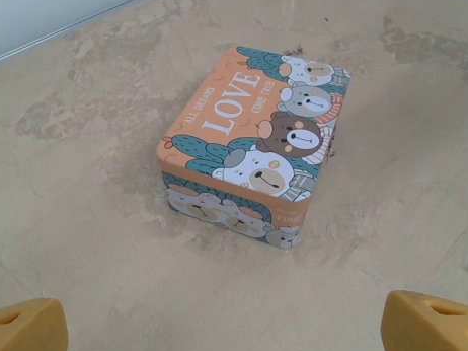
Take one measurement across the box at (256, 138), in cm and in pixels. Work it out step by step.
Real span ≈ 12.8 cm
Edge pixels: (181, 112), (322, 162)
Span in the image = √((322 - 181)² + (162 - 112)²) = 150 px
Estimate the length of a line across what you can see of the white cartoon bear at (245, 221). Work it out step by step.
Real span ≈ 4.2 cm
Edge pixels: (222, 211), (269, 231)
Span in the image = √((269 - 222)² + (231 - 211)²) = 51 px
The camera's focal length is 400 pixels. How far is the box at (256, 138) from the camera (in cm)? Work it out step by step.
Distance = focal length · real span / span in the image = 400 · 12.8 / 150 = 34.1 cm
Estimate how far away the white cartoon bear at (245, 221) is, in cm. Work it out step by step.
Distance = focal length · real span / span in the image = 400 · 4.2 / 51 = 32.9 cm
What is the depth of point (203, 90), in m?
0.37
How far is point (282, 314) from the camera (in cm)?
30.6
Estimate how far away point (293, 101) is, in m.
0.36
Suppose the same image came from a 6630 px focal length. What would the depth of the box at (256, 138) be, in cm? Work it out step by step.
Distance = focal length · real span / span in the image = 6630 · 12.8 / 150 = 565.8 cm
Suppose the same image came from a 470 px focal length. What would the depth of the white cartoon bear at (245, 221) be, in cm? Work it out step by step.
Distance = focal length · real span / span in the image = 470 · 4.2 / 51 = 38.7 cm
